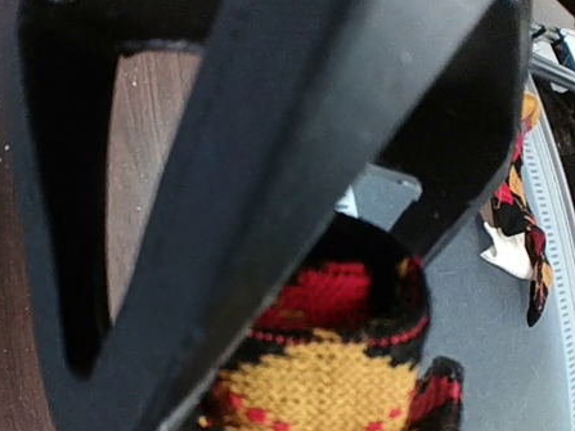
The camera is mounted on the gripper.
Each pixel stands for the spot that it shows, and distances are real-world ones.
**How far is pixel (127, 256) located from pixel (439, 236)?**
approximately 11.2 in

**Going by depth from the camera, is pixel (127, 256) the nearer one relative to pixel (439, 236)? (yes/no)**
no

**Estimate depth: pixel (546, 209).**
approximately 22.5 in

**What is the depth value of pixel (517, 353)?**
approximately 18.5 in

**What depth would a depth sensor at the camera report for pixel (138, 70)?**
approximately 14.8 in

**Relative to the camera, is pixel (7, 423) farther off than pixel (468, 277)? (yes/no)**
no

